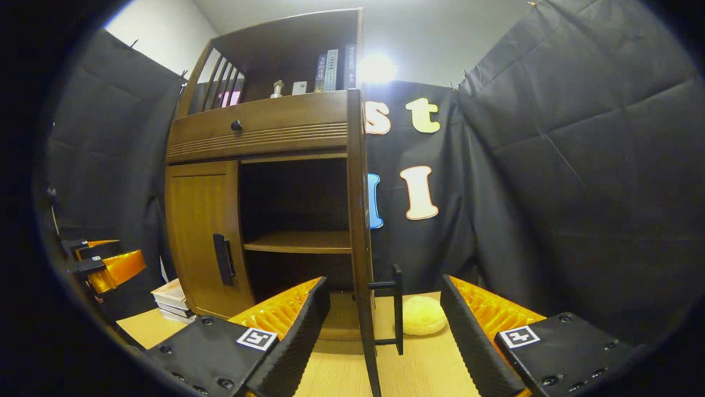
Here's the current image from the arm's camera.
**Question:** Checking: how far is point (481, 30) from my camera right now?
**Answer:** Depth: 1.209 meters.

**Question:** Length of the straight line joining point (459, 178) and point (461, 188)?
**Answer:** Around 0.065 meters, point to point.

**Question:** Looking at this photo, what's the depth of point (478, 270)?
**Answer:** It's roughly 0.961 meters from the lens.

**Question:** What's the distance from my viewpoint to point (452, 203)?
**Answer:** About 1.156 meters.

